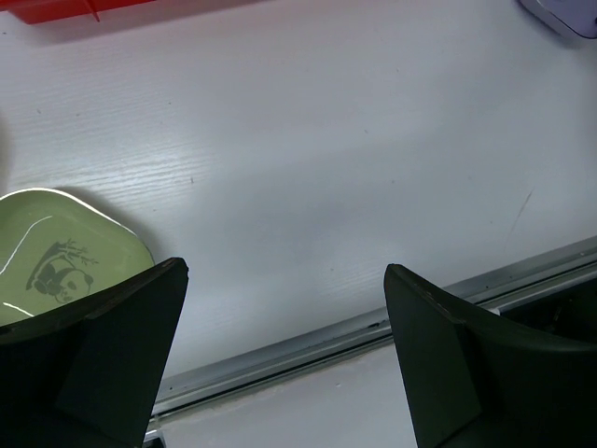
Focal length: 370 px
Out of the spot at pixel [594, 275] and the spot at pixel [390, 231], which is closer in? -> spot at pixel [390, 231]
How far are the spot at pixel [390, 231] and the spot at pixel [307, 93] from each other in mm? -> 170
From where this photo was taken, how far away is the spot at pixel [278, 159] in mm? -> 365
distance from camera to the spot at pixel [307, 93] in mm? -> 365
Who's farther from the camera here, the spot at pixel [492, 305] or the spot at pixel [356, 102]? -> spot at pixel [492, 305]
dist the spot at pixel [278, 159] to the spot at pixel [356, 102] in mm? -> 102
Estimate how far from the lens the spot at pixel [378, 252] is. I need it in mm. -> 403
Report the point-to-point distance between the spot at pixel [594, 275] and the spot at pixel [378, 252]. I need it in mm. -> 317
